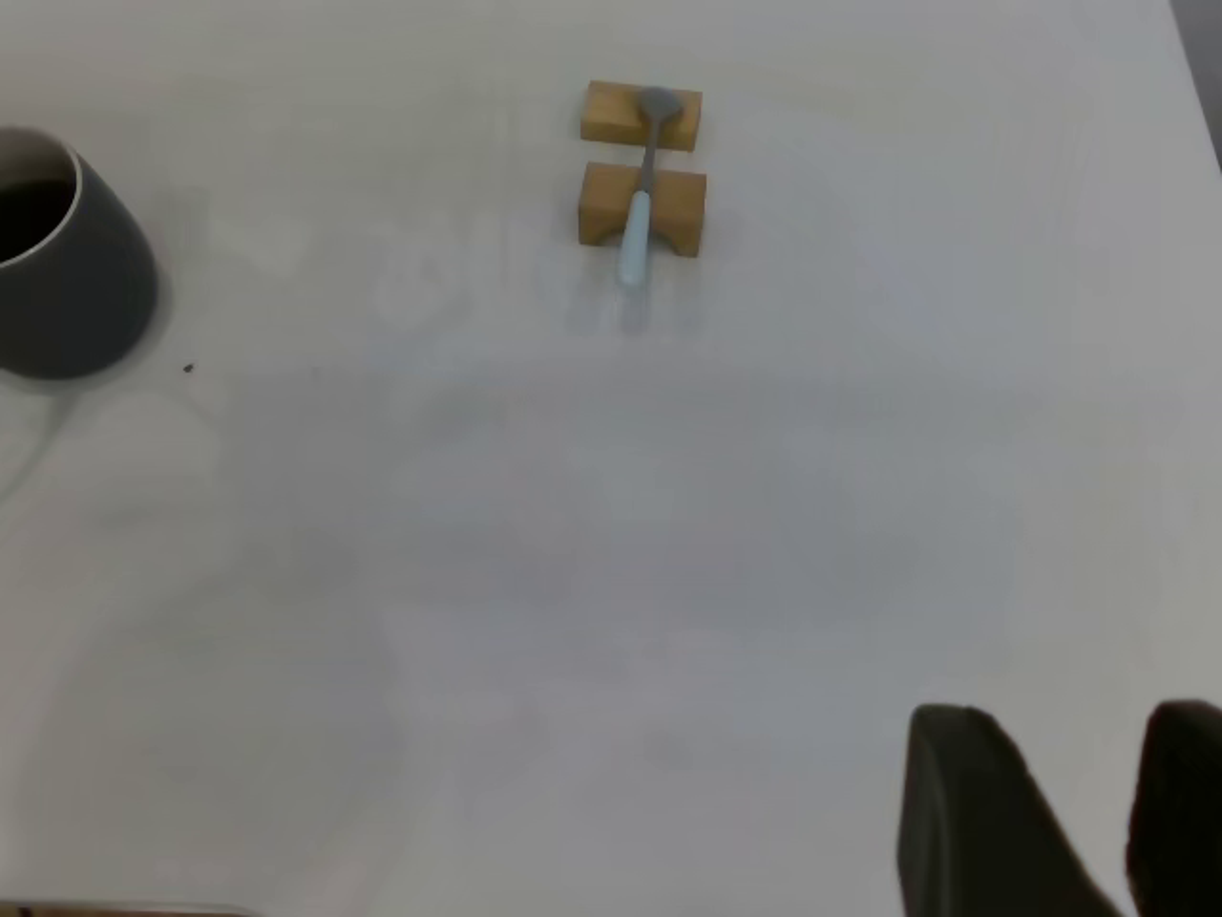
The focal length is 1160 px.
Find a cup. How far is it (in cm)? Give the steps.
Location: (67, 277)
Endpoints: (80, 157), (80, 377)
Span in pixels = 377 − 157 = 220 px
Physical span ≈ 10.4 cm
Depth = focal length × physical span / span in pixels = 1160 × 10.4 / 220 = 54.8 cm
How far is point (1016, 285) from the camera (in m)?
0.581
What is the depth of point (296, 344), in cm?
56.0
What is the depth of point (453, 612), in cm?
49.4
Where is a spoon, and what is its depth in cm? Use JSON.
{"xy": [640, 201], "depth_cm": 57.0}
